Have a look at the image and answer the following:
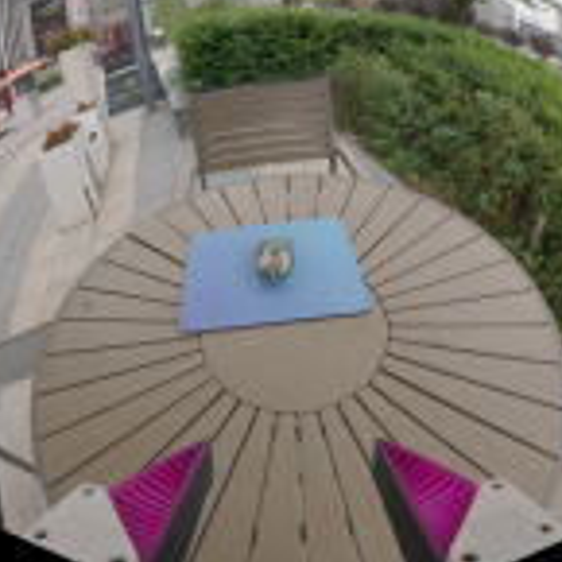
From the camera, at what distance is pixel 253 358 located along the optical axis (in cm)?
41.0

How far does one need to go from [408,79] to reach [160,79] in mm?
3647

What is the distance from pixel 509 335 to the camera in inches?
15.53

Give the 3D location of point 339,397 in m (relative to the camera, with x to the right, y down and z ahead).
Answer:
(0.066, 0.131, 0.364)

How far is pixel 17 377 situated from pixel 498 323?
187.7 centimetres

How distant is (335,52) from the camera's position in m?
2.90

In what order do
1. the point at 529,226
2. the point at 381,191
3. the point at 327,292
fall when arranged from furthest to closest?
the point at 529,226, the point at 381,191, the point at 327,292

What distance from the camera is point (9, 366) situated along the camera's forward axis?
4.248 ft

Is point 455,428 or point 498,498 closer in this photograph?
point 498,498

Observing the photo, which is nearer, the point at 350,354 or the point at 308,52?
the point at 350,354

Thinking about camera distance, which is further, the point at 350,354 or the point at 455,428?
the point at 350,354

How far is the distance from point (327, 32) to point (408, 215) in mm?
3253

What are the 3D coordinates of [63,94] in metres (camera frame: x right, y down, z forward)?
(-4.970, -4.429, 5.579)

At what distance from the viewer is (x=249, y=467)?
0.32 metres

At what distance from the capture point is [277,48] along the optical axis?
109.03 inches

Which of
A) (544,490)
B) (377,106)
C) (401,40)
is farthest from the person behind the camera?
(401,40)

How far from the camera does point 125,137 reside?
10.795 feet

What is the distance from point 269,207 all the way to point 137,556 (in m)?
0.61

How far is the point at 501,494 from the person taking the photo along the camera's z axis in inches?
2.98

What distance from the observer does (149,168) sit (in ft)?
8.42

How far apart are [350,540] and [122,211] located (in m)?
2.34

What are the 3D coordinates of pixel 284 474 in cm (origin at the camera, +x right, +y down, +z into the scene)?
(0.3, 19.7, 30.8)

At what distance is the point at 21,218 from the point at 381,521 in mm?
3343
